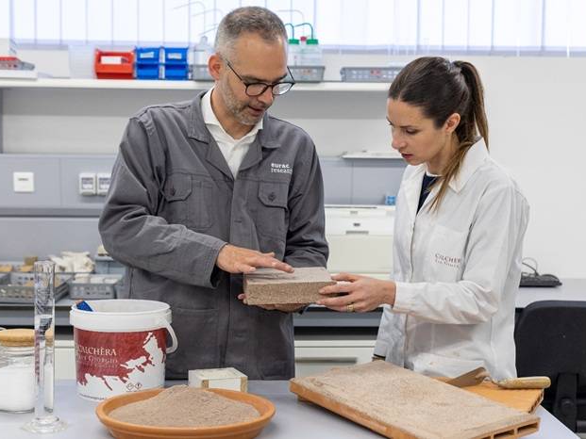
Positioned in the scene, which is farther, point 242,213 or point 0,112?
point 0,112

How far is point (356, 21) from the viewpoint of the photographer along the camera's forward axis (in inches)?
135

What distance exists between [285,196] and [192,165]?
24 cm

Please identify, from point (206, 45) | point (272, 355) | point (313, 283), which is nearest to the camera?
point (313, 283)

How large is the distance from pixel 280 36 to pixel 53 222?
1.90 meters

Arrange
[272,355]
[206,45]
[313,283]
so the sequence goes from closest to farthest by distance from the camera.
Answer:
[313,283], [272,355], [206,45]

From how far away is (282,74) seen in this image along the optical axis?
1.76 metres

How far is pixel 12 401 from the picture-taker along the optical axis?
1.40 metres

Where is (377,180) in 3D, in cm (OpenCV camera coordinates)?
(38, -17, 335)

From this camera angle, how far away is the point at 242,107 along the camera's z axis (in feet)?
5.86

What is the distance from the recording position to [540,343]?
2.53 metres

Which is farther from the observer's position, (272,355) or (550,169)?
(550,169)

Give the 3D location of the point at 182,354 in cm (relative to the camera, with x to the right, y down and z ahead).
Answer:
(-26, 32, 181)

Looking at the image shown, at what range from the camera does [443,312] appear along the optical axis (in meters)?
1.60

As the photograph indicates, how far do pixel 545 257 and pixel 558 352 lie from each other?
106cm

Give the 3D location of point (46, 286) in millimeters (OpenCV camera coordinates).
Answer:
(-421, 115, 1304)

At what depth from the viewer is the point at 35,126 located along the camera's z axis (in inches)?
133

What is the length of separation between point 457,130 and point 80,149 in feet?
6.87

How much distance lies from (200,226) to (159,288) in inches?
6.9

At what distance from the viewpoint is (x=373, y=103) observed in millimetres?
3437

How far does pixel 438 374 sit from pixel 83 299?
154 cm

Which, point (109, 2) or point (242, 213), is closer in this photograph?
point (242, 213)

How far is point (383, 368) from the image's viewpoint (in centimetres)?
155
